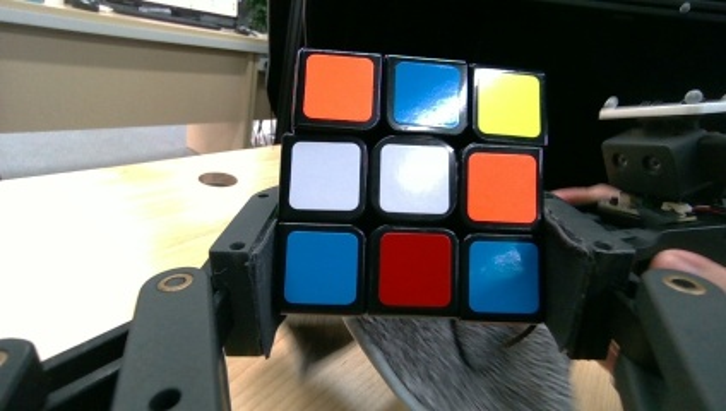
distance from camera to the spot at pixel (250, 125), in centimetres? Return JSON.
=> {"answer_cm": 184.3}
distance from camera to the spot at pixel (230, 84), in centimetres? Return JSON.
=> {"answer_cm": 170.2}
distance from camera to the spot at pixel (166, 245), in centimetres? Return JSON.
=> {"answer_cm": 33.7}
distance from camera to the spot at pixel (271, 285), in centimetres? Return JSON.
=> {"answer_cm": 8.4}
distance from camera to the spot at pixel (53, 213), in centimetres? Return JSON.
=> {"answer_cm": 34.5}
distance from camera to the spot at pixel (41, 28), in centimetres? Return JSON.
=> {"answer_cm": 115.5}
